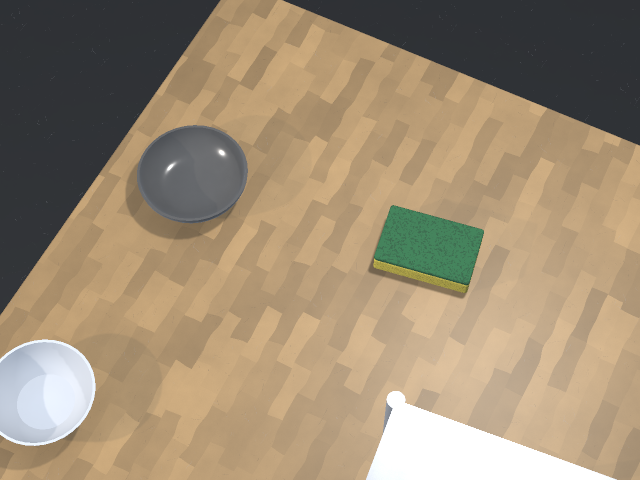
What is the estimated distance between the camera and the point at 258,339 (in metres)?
1.303

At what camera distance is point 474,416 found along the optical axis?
1.258 metres

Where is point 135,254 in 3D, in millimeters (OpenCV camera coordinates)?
(-215, 17, 1353)

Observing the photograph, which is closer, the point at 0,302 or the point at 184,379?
the point at 184,379

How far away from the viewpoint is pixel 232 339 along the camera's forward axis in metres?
1.303

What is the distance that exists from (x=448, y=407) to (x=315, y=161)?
1.130 feet

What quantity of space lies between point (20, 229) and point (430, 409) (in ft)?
4.396

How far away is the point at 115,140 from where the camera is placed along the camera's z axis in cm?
246.3

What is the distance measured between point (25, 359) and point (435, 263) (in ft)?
1.528

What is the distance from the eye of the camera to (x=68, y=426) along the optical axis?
1244 mm

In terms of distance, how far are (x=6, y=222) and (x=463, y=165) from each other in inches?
49.94

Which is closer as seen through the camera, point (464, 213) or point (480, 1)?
point (464, 213)

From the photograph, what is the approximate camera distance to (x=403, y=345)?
129.7 centimetres

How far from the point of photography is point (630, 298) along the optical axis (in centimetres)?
132.0

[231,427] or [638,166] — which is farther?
[638,166]

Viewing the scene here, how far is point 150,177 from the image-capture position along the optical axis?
1383mm

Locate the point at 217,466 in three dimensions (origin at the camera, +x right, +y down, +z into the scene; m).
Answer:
(-0.109, 0.241, 1.236)
